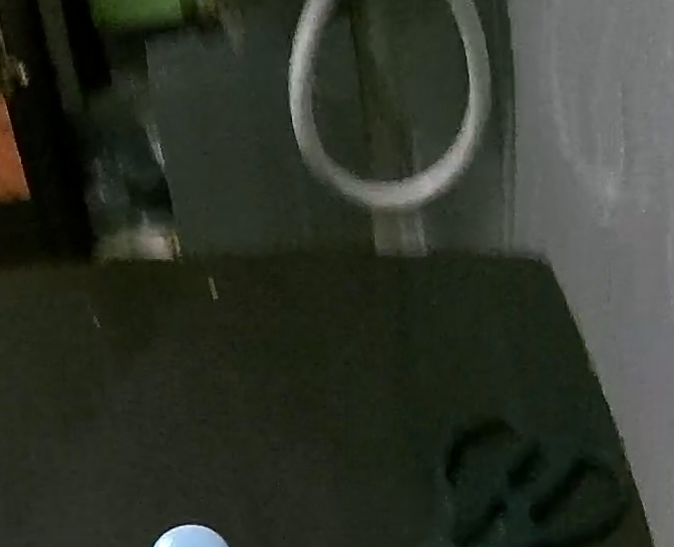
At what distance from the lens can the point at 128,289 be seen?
1.832 ft

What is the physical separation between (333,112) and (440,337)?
0.396 metres

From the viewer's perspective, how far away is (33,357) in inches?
18.40

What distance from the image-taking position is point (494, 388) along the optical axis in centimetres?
39.7

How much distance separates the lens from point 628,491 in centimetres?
30.8

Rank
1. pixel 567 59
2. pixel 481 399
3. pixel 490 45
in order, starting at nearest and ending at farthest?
pixel 481 399
pixel 567 59
pixel 490 45

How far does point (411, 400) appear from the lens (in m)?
0.389

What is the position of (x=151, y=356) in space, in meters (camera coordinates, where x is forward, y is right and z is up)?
(0.456, -0.116, -0.051)

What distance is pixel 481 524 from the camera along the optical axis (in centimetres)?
28.4

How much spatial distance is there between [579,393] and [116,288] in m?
0.355

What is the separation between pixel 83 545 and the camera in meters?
0.293

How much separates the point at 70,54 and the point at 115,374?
63.37 inches

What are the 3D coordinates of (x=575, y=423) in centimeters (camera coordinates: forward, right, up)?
(36.1, 12.3, -7.0)

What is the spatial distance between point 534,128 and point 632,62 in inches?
11.78

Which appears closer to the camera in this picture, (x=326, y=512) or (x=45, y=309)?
(x=326, y=512)

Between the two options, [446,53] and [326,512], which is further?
[446,53]

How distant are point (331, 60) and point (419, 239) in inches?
8.58

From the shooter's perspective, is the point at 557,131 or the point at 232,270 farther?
the point at 232,270

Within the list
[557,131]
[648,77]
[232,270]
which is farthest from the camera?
[232,270]

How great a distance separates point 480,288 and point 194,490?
0.882ft

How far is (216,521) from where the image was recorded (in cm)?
30.6

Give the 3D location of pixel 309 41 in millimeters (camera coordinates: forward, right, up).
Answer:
(652, -17, 210)

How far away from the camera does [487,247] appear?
2.656 ft
